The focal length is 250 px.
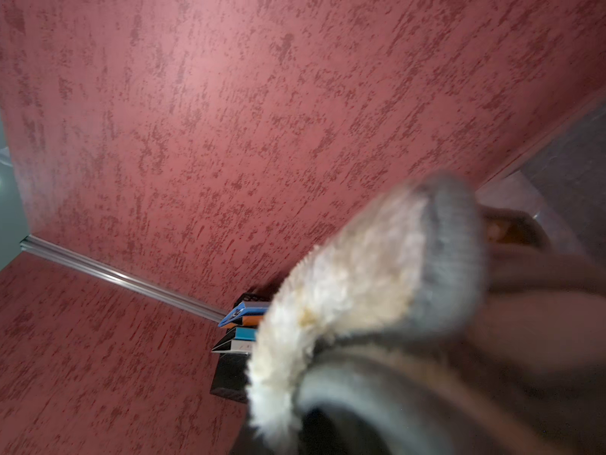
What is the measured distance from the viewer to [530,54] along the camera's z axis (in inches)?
15.94

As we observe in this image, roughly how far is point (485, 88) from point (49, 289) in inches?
46.38

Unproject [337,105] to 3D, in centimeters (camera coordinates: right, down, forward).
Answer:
(6.0, -20.6, 46.1)

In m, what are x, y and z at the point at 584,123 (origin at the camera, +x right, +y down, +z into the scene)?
(0.444, -0.154, 0.426)

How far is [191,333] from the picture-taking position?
887 millimetres

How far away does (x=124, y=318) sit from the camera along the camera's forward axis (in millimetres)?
798

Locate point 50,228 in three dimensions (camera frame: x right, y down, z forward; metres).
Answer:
(-0.763, 0.002, 0.723)

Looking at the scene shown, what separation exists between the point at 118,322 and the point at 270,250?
1.792 feet

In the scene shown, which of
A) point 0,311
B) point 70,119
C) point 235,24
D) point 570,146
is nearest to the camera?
point 235,24

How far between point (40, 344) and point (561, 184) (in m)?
1.201

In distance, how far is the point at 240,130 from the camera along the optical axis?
498mm

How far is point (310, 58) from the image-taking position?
0.416m

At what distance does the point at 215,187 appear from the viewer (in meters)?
0.590

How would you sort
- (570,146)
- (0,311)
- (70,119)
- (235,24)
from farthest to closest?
(0,311)
(70,119)
(570,146)
(235,24)

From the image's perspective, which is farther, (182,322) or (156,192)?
(182,322)

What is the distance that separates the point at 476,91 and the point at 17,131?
3.023 ft

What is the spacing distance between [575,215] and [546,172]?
3.56 inches

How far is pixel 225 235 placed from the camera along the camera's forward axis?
0.696 m

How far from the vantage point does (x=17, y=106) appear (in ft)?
1.589

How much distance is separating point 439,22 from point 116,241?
2.968 ft

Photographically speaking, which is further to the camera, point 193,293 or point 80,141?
point 193,293

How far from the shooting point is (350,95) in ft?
1.477

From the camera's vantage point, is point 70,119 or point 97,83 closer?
point 97,83
